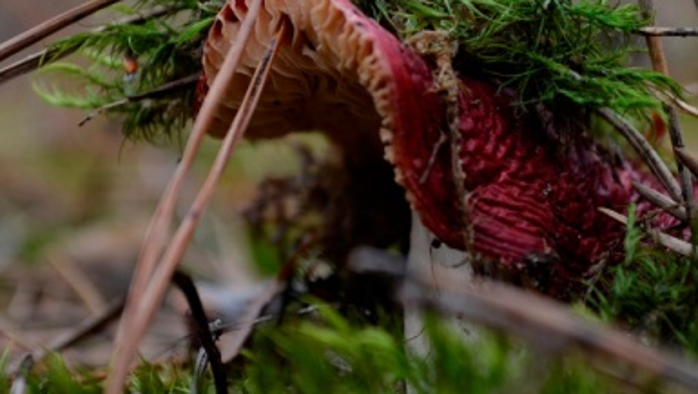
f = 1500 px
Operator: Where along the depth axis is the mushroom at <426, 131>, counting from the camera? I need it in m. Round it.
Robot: 0.19 m
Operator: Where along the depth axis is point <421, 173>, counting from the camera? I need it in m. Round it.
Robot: 0.19 m
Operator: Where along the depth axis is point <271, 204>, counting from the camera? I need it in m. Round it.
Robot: 0.25 m
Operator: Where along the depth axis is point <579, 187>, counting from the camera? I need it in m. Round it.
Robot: 0.20 m
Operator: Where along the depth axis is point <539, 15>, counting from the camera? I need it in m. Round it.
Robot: 0.20 m
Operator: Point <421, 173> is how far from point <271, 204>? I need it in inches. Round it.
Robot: 3 in
